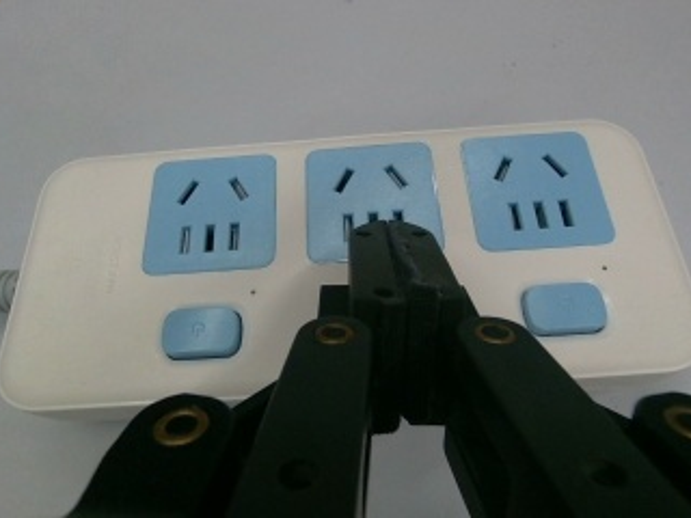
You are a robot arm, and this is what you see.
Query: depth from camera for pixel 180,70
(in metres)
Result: Approximately 0.186 metres.
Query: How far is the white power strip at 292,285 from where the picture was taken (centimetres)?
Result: Approximately 11.4 centimetres.
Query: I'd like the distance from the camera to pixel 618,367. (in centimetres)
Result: Approximately 10.1 centimetres.
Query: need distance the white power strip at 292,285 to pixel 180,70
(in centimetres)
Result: Approximately 12.1 centimetres.
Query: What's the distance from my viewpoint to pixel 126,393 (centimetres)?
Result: Approximately 10.6 centimetres.
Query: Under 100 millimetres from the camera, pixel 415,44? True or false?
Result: False.
